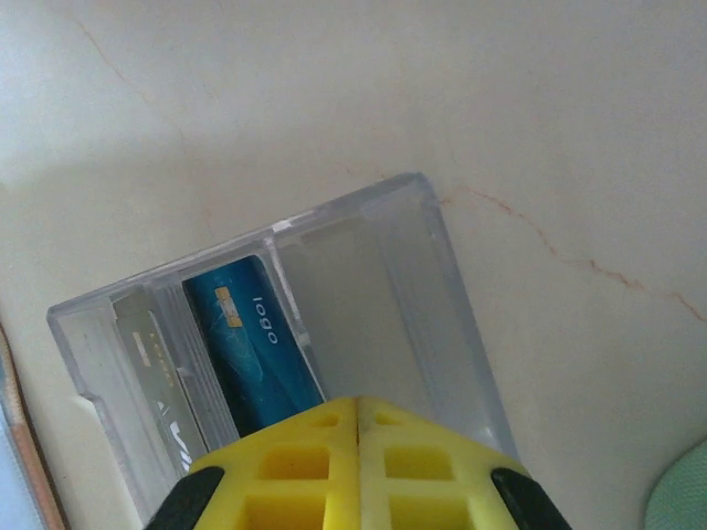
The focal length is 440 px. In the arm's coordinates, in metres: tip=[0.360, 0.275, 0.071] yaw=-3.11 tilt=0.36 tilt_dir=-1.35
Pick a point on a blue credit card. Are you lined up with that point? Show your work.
Blue credit card: pixel (268, 385)
Going straight down, the gripper lands at: (367, 347)
Gap right in the image ≈ -0.023 m
Gap up in the image ≈ 0.002 m
Image right, in the arm's axes = (cos(yaw), sin(yaw)) = (cos(-3.11), sin(-3.11)) = (-1.000, -0.032)
Image up, in the arm's axes = (-sin(yaw), cos(yaw)) = (0.032, -1.000)
Move = gap right × image right + gap up × image up = -0.023 × (-1.000, -0.032) + 0.002 × (0.032, -1.000) = (0.023, -0.001) m
New position = tip + move = (0.360, 0.275) + (0.023, -0.001) = (0.383, 0.274) m
Distance to move = √(0.023² + (-0.001)²) = 0.023 m
Lined up (within 0.02 m)? 0.023 ≥ 0.02, so no
